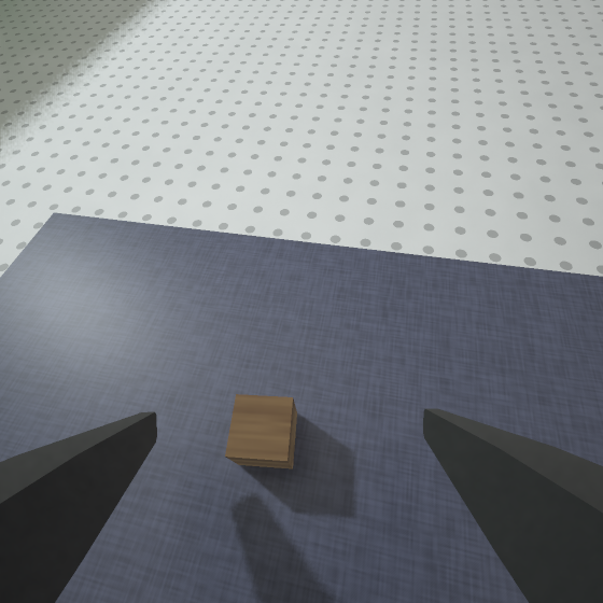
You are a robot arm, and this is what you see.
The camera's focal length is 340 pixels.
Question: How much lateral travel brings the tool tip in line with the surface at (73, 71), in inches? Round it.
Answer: 9in to the left, more or less.

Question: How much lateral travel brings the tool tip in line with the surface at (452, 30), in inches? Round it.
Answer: 6in to the right, more or less.

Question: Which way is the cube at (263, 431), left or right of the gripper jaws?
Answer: Hmm, left.

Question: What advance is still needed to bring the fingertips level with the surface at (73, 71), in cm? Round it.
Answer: 24cm from the fingertips.

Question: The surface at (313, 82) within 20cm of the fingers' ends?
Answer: Nope.

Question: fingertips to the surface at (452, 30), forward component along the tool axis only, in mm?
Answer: Around 229mm to go.

